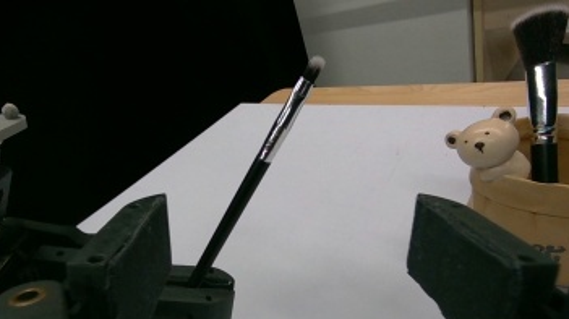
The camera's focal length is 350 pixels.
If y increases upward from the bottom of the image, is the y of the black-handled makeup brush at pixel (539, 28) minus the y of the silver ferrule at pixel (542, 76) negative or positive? positive
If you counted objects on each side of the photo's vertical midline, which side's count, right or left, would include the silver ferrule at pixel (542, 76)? right
